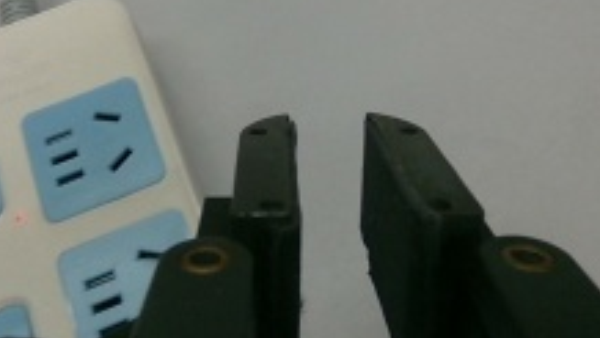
camera range to the spot at pixel x=309, y=177	190 millimetres
the spot at pixel x=430, y=59 camera depth	203 millimetres
camera-nearest of the spot at pixel x=174, y=284 and the spot at pixel x=551, y=141	the spot at pixel x=174, y=284
Distance (the spot at pixel x=174, y=284, the spot at pixel x=551, y=141)	158 millimetres
measured depth of the spot at pixel x=565, y=103	197 millimetres
depth reading for the spot at pixel x=350, y=218	186 millimetres
